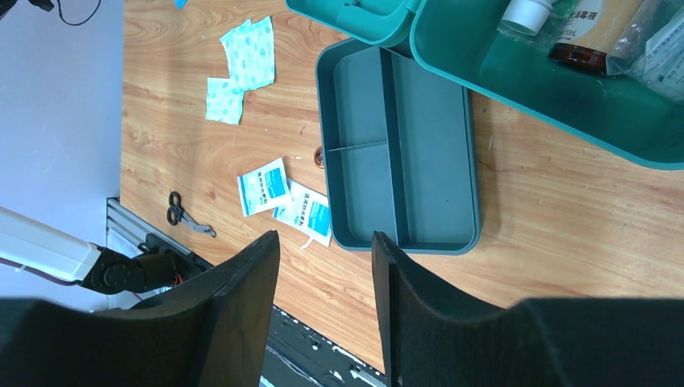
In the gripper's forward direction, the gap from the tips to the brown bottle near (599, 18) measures 13.7 centimeters.
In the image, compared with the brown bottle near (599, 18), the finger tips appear lower.
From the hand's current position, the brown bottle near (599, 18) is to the right.
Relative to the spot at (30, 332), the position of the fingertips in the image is higher.
